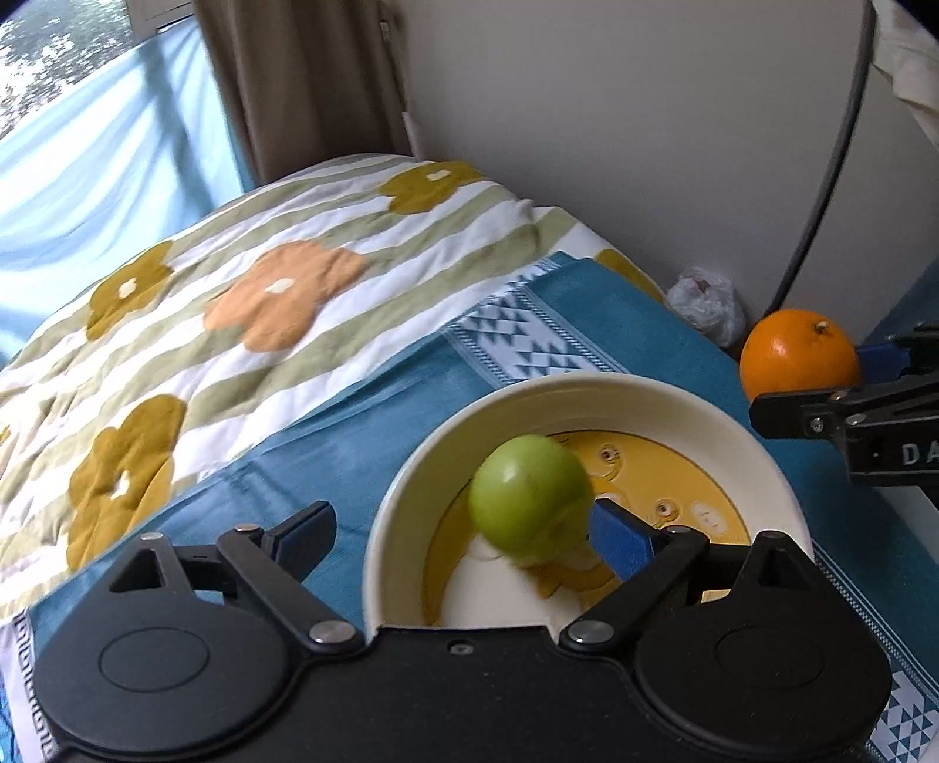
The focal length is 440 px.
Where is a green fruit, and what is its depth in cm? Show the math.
Location: (529, 493)
Endpoints: (478, 530), (583, 469)
Size in the image = sqrt((583 - 478)^2 + (530 - 469)^2) = 121 px
True size: about 4.8 cm
Distance = focal length * true size / size in the image = 440 * 4.8 / 121 = 17.5 cm
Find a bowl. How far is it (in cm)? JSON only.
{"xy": [581, 401], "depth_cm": 22.2}
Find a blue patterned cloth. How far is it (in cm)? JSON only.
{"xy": [578, 316], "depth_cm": 28.8}
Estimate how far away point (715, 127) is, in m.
0.516
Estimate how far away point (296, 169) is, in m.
1.103
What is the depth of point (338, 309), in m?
0.632
